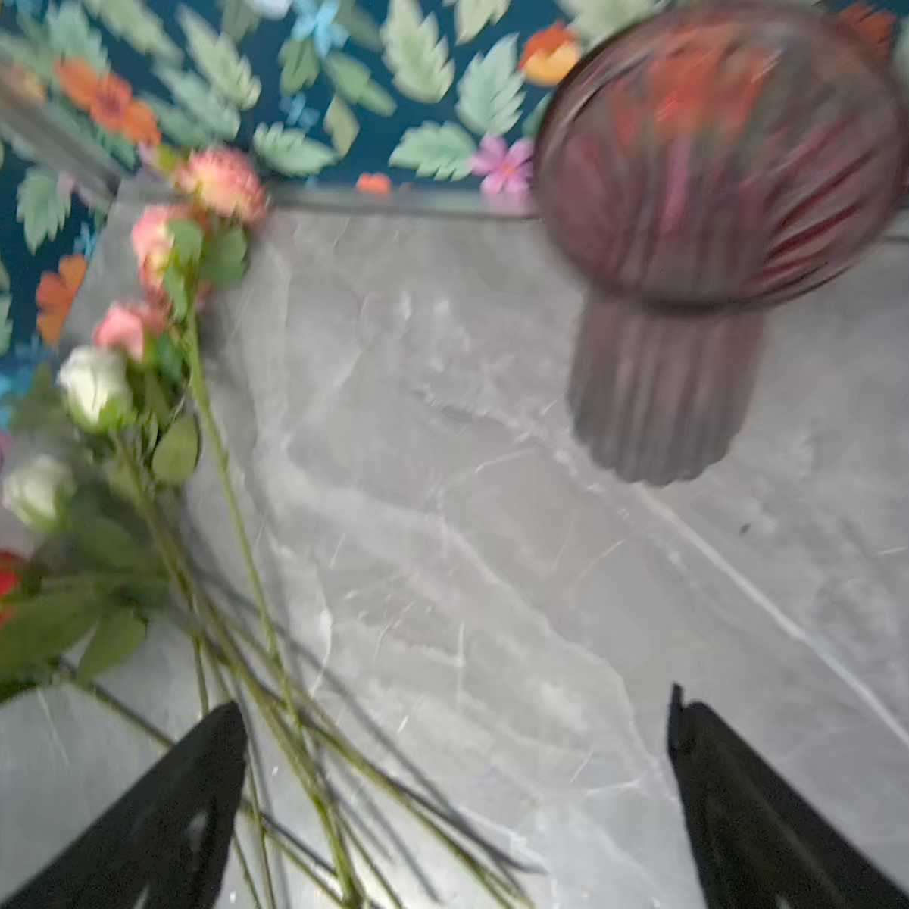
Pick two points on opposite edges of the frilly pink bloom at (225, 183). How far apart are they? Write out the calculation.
Real size ≈ 5.3 cm
Edge pixels: (208, 208), (245, 156)
Apparent size = √((245 - 208)² + (208 - 156)²) = 64 px
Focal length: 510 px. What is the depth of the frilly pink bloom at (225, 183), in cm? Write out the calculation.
Distance from the camera = focal length × real size / apparent size = 510 × 5.3 / 64 = 42.2 cm
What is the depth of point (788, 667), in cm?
28.2
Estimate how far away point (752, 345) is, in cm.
33.1
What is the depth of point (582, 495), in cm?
33.5
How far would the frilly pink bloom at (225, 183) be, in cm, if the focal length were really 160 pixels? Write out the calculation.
Distance from the camera = focal length × real size / apparent size = 160 × 5.3 / 64 = 13.2 cm
